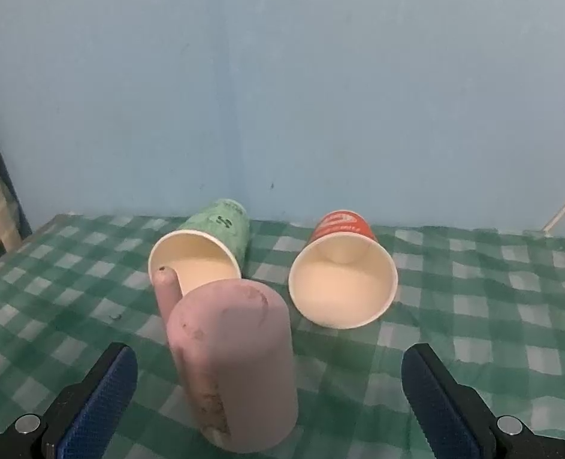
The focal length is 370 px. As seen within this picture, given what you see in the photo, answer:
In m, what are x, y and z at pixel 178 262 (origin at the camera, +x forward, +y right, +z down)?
(0.345, -0.099, 0.031)

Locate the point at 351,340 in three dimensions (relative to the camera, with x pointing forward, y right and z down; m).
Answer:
(0.292, 0.057, 0.090)

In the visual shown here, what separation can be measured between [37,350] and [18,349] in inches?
1.06

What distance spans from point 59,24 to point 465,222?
0.645m

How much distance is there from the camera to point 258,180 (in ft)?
1.574

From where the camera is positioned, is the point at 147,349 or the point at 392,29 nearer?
the point at 147,349

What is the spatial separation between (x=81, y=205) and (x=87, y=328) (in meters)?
0.331

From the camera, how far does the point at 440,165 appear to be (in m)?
0.411

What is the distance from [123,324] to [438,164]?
390 mm

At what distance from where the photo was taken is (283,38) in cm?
38.6

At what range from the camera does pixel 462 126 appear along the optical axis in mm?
383

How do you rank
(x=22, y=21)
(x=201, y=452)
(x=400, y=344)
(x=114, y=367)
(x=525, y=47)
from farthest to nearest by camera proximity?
1. (x=22, y=21)
2. (x=525, y=47)
3. (x=400, y=344)
4. (x=201, y=452)
5. (x=114, y=367)

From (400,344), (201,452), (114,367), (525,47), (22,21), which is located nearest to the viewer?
(114,367)

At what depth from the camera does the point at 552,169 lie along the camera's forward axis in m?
0.369

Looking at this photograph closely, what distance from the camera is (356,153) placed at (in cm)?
43.3

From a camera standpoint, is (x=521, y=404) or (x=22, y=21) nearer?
(x=521, y=404)

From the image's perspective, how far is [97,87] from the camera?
1.525 feet

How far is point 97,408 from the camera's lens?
0.243 ft

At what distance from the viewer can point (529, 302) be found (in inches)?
11.87

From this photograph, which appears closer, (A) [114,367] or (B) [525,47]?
(A) [114,367]

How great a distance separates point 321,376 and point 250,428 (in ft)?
0.274

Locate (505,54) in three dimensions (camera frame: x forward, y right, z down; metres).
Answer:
(0.328, 0.251, -0.199)

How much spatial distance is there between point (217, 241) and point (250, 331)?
5.25 inches
